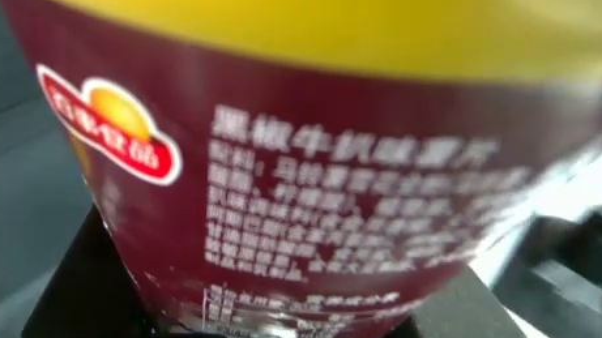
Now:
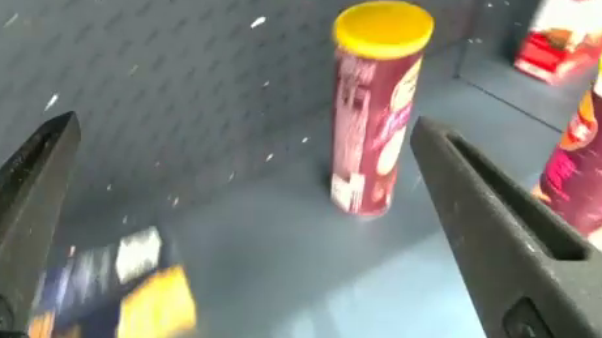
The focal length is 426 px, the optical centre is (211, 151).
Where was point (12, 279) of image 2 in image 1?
on the gripper
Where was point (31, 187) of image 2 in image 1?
on the gripper
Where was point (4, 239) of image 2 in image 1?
on the gripper
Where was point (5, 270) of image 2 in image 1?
on the gripper
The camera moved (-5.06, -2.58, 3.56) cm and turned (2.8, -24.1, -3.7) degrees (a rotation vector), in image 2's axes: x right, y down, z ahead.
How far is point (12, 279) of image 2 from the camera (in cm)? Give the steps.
In image 1: it moves with the camera, so can't triangulate
Depth: about 8.1 cm
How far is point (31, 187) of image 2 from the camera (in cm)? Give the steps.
In image 1: it moves with the camera, so can't triangulate
Depth: about 9.1 cm
